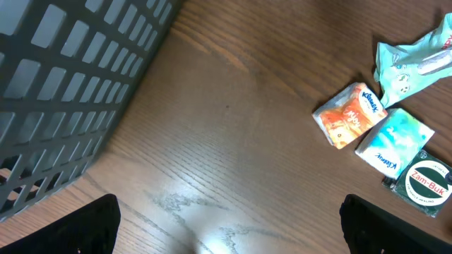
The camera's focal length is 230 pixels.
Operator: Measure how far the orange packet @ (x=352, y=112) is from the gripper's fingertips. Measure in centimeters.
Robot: 23.7 cm
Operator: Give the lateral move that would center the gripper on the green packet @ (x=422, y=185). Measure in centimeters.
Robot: right by 23.9 cm
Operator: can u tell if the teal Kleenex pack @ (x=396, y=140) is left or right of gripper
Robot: right
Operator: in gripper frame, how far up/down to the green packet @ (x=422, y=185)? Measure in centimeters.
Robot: down by 11.4 cm
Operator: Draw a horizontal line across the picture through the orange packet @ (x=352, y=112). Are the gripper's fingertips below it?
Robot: yes
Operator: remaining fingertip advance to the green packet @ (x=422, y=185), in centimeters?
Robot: 14.8 cm
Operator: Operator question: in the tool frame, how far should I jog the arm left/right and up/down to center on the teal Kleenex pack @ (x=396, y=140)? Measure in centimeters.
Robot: right by 20.3 cm; down by 6.1 cm
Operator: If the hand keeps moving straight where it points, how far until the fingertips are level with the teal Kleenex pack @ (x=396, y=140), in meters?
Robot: 0.168 m
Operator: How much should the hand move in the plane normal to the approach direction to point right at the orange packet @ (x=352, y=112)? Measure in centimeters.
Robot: right by 14.9 cm; down by 3.1 cm
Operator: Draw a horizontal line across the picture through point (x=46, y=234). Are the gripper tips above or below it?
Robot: above
